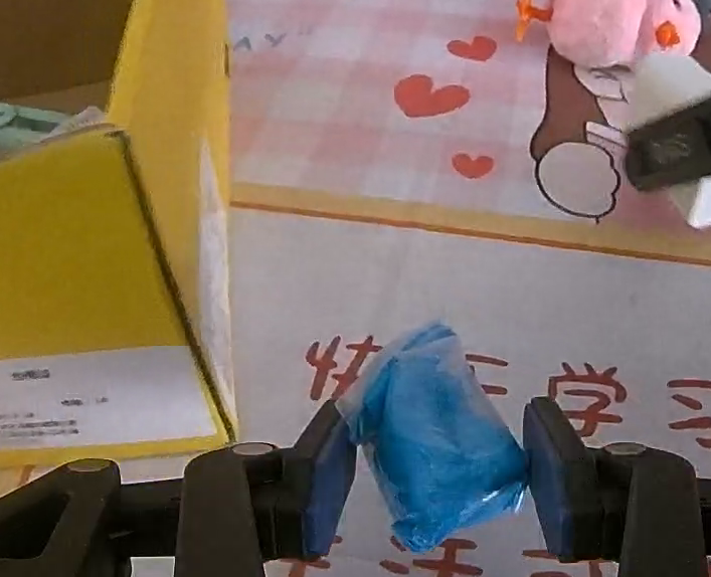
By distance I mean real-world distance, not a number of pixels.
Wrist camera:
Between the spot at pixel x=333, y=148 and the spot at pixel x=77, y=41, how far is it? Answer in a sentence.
A string stretched from the spot at pixel x=77, y=41 to the spot at pixel x=333, y=148 would measure 14.1 cm.

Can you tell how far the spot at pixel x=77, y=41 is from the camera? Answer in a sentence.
From where the picture was taken, the spot at pixel x=77, y=41 is about 33.3 cm away.

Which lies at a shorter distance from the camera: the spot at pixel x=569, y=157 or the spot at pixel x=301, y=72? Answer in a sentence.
Of the spot at pixel x=569, y=157 and the spot at pixel x=301, y=72, the shallower in depth is the spot at pixel x=569, y=157.

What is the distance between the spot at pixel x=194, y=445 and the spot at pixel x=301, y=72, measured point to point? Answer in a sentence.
The actual distance between the spot at pixel x=194, y=445 and the spot at pixel x=301, y=72 is close to 20.1 cm.

